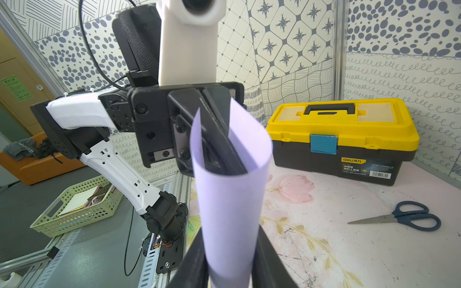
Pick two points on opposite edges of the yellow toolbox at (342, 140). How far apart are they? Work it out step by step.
Actual span ≈ 21.9 cm
Edges: (341, 101), (344, 177)
Span in pixels = sqrt((344 - 341)^2 + (177 - 101)^2) = 76 px
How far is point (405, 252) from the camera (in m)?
0.329
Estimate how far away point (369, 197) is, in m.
0.432
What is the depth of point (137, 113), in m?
0.114
